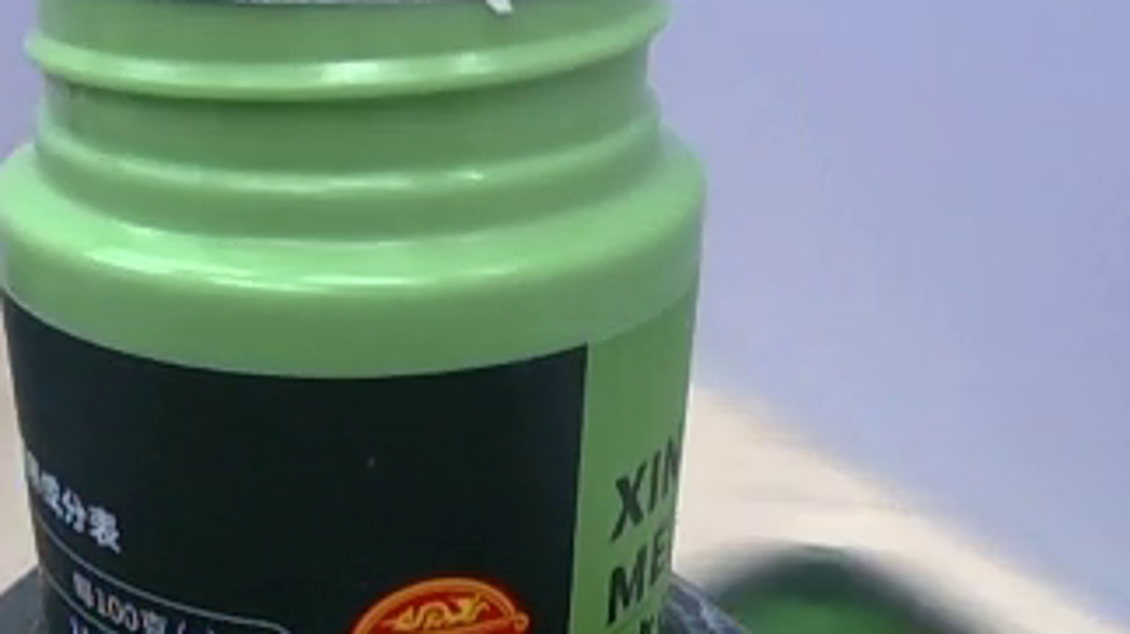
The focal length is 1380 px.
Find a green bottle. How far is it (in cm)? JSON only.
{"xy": [344, 215], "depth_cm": 8.0}
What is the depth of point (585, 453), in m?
0.089
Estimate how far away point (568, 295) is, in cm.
8.4
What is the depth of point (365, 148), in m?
0.079
